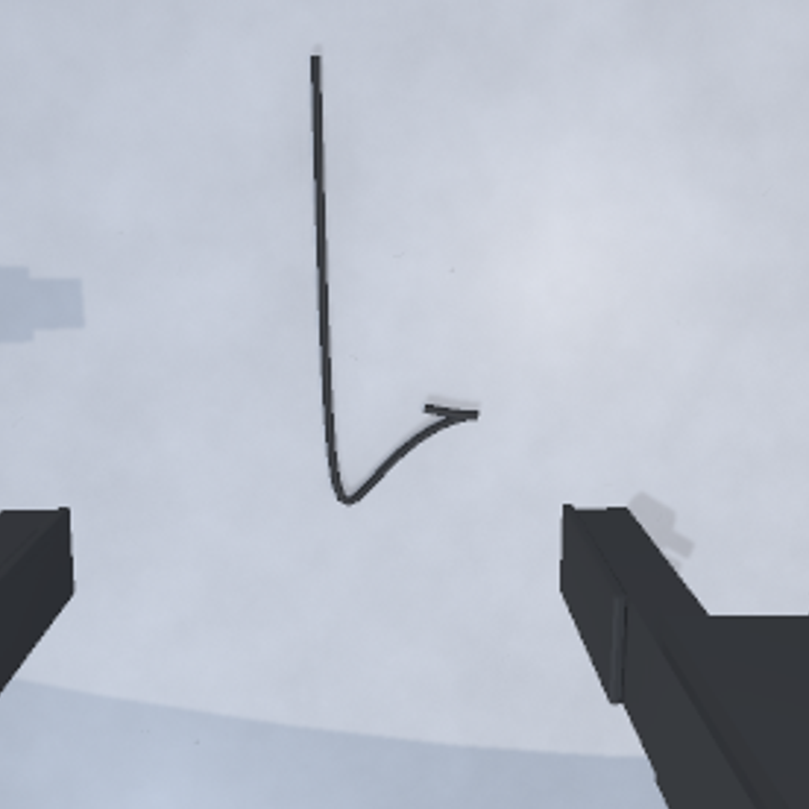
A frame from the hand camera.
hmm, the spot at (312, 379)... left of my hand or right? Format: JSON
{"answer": "left"}
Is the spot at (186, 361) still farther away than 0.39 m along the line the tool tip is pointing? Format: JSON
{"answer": false}
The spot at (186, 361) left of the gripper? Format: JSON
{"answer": true}
